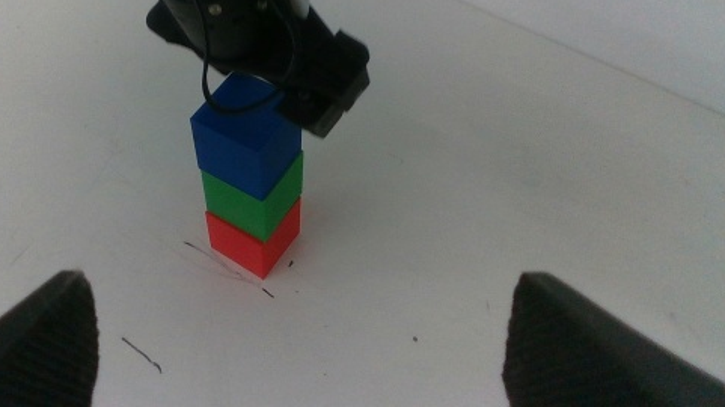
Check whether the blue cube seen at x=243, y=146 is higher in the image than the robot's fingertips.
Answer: Yes.
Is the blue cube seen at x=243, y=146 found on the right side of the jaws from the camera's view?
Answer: No.
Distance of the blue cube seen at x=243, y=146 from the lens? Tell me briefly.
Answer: About 0.390 meters from the camera.
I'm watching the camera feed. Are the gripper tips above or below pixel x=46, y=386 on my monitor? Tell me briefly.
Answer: In the frame, the gripper tips are above pixel x=46, y=386.
